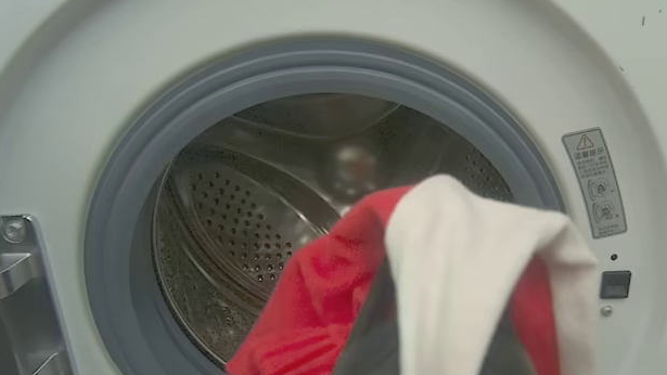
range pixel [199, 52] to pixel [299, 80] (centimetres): 6.1
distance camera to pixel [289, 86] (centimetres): 34.0
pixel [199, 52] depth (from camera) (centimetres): 33.9
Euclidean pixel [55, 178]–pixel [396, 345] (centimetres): 34.6
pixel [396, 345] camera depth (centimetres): 7.8
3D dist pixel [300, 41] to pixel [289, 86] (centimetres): 2.8
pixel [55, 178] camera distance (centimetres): 37.0
